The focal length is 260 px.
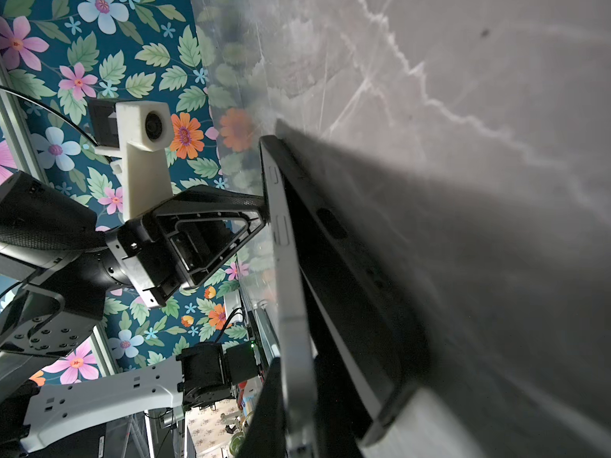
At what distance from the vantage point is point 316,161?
0.392ft

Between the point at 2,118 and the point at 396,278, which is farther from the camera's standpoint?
the point at 2,118

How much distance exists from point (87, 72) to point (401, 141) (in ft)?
2.472

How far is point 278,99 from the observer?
15.1cm

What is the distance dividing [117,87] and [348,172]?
710 mm

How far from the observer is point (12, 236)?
185mm

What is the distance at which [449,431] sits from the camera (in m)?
0.079

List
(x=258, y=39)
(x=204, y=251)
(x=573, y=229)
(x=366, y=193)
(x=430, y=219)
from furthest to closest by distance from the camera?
(x=204, y=251), (x=258, y=39), (x=366, y=193), (x=430, y=219), (x=573, y=229)

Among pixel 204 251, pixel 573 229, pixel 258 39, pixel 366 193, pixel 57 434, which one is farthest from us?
pixel 57 434

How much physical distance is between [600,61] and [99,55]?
0.782 metres

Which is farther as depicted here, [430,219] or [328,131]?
[328,131]

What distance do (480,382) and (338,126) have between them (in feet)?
0.270

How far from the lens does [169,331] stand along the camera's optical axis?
786 millimetres

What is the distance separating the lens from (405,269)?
81 mm

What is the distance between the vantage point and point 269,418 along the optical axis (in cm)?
6.6

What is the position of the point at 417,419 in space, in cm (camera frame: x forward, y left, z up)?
(9.3, -3.8, -6.1)

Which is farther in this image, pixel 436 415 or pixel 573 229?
pixel 436 415

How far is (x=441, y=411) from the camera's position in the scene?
80 millimetres

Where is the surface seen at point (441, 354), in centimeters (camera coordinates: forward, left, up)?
(7.5, -3.7, -3.2)

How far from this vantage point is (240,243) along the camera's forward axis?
0.704ft

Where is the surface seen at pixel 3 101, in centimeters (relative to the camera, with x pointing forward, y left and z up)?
(48.1, 58.8, 23.2)

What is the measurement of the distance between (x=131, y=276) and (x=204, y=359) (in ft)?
1.127

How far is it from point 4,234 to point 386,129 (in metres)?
0.266
